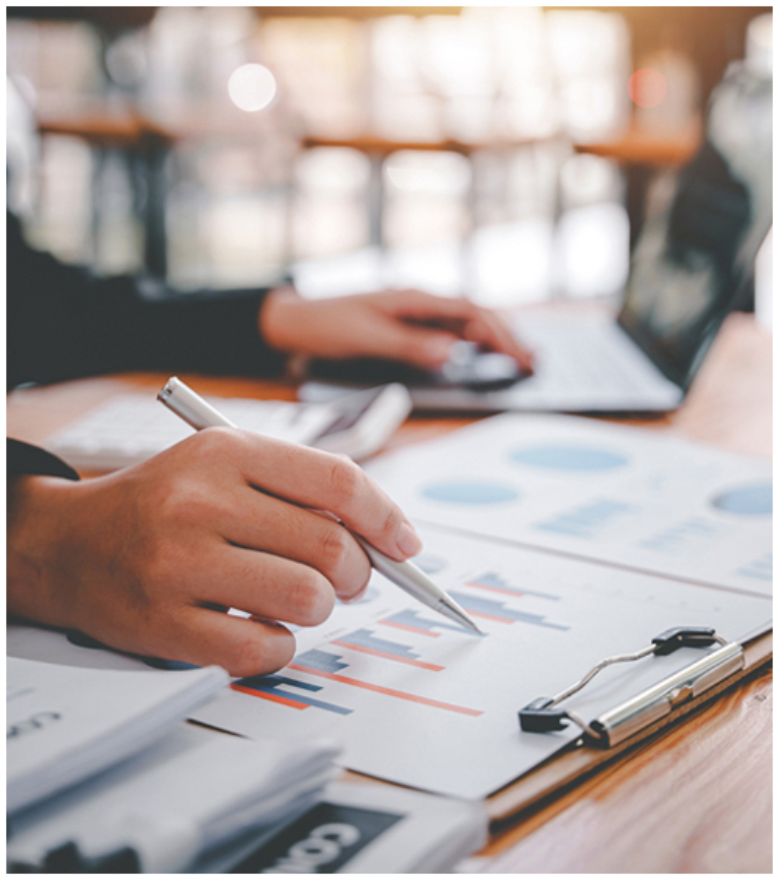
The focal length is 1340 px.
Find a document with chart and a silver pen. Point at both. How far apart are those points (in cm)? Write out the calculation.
Document with chart: at (468, 678), depth ≈ 44.9 cm
Silver pen: at (379, 561), depth ≈ 47.0 cm
Difference across the image ≈ 4.8 cm
Depth difference = 47.0 - 44.9 = 2.1 cm
Total distance = √(difference across the image² + depth difference²) = √(4.8² + 2.1²) = 5.2 cm
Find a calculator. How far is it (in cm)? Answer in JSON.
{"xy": [267, 418], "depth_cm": 74.1}
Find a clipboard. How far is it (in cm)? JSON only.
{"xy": [608, 753], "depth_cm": 40.9}
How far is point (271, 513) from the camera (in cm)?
45.3
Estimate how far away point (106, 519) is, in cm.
47.4
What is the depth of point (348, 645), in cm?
47.4
